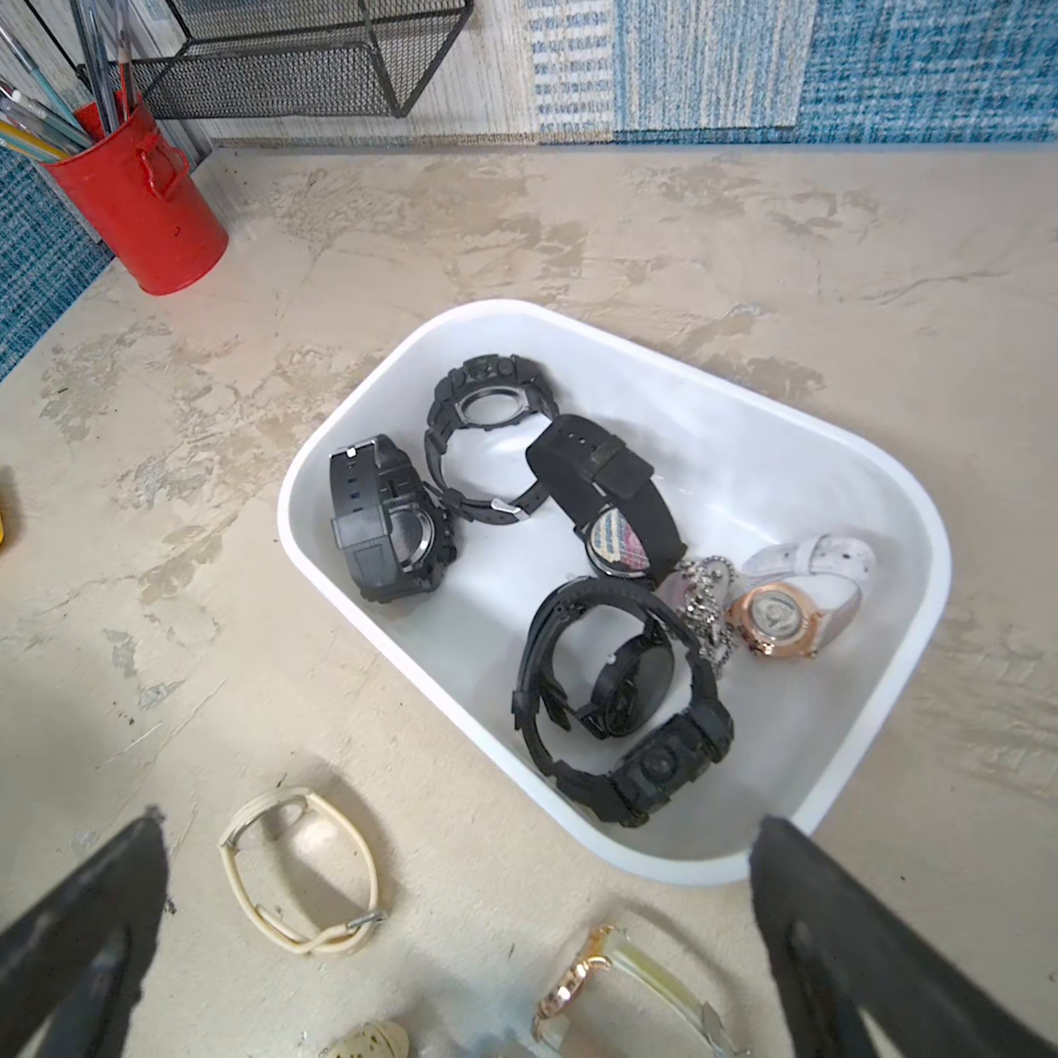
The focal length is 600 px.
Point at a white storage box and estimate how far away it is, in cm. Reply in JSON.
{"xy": [766, 475], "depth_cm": 25.5}
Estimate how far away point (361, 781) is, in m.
0.274
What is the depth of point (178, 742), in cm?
31.0
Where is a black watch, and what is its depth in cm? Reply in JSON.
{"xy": [496, 383], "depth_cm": 30.7}
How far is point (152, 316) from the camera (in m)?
0.527
